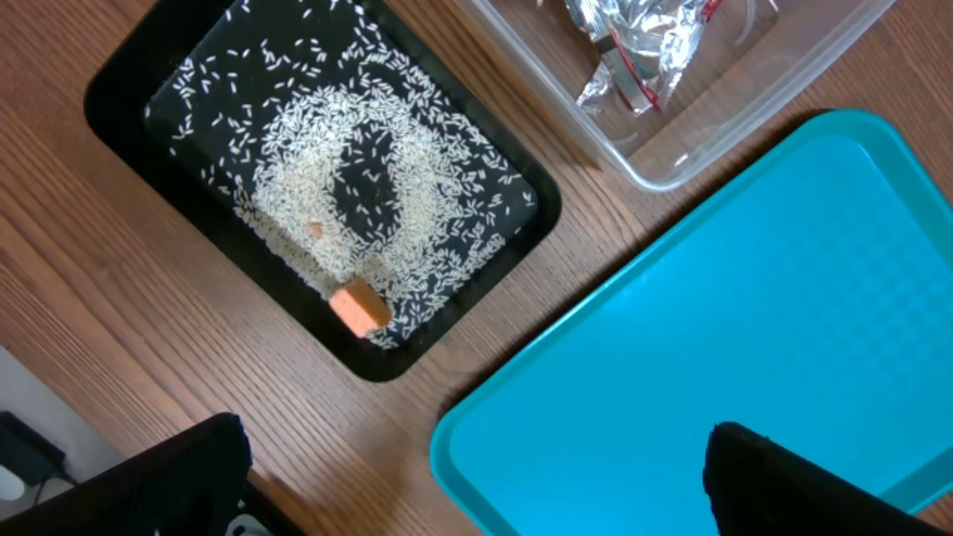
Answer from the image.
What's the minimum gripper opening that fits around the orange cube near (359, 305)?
0.035 meters
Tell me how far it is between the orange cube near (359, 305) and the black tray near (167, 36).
0.212 meters
